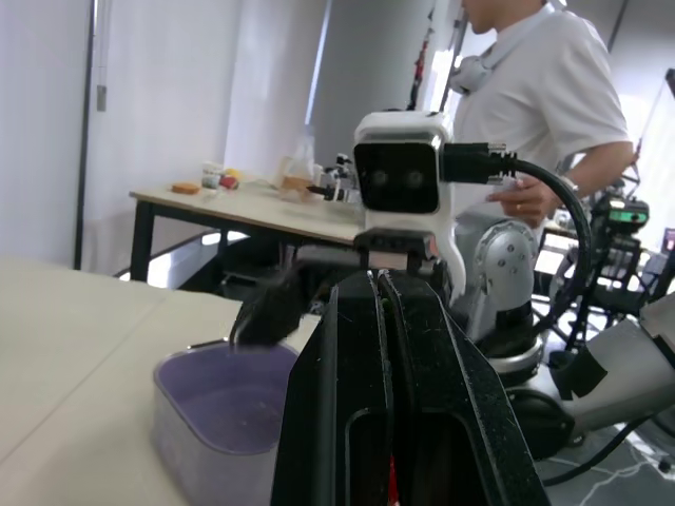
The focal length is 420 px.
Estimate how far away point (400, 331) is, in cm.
6.8
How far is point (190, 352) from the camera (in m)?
0.400
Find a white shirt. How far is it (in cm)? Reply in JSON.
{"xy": [546, 102], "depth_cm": 85.8}
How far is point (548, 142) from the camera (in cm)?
89.1
